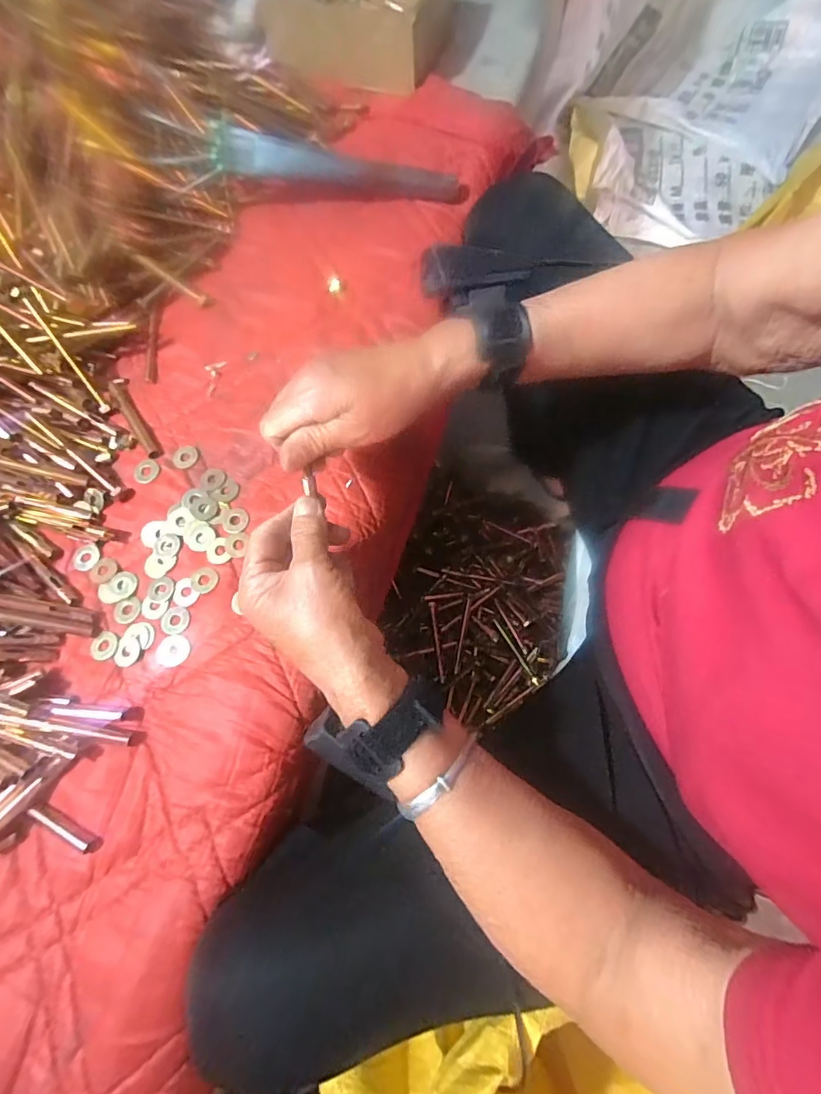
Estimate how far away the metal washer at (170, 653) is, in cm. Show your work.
Edges: (155, 651), (190, 651)
True size ≈ 2.6 cm
Size in the image = 190 - 155 = 35 px
Focal length ≈ 500 px
Depth = focal length * true size / size in the image = 500 * 2.6 / 35 = 37.1 cm
